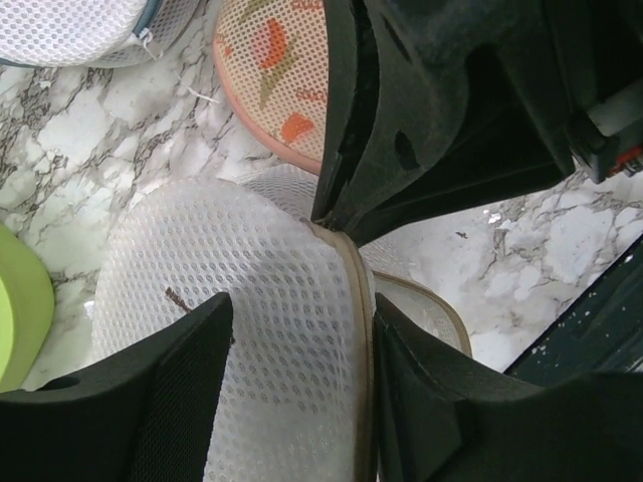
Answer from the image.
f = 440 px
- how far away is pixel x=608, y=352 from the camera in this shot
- Depth: 31.4 centimeters.
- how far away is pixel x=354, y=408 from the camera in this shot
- Depth: 11.4 centimeters.
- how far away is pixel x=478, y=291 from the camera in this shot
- Depth: 31.7 centimeters.
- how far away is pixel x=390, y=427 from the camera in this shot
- Depth: 9.5 centimeters.
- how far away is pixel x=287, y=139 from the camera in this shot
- Depth: 27.6 centimeters.
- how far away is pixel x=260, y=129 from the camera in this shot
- Depth: 27.7 centimeters.
